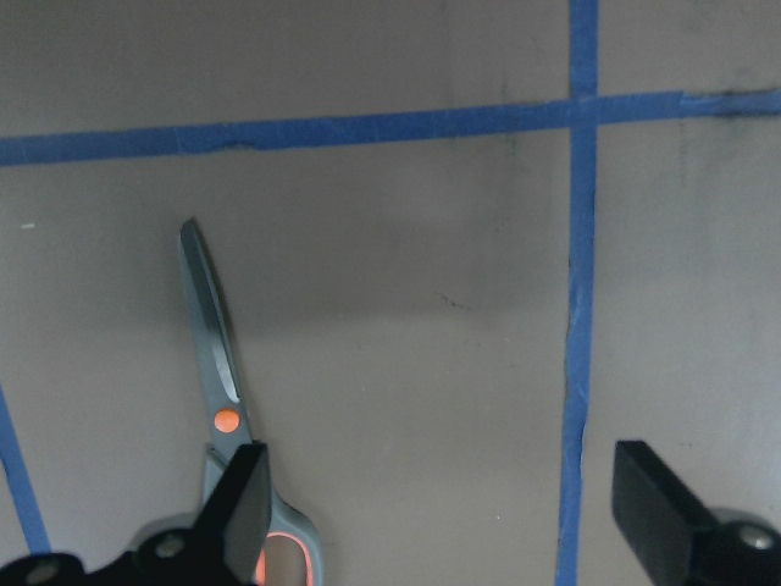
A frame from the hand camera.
Robot, how far are your fingertips from the scissors? Roughly is fine.
Approx. 4 inches
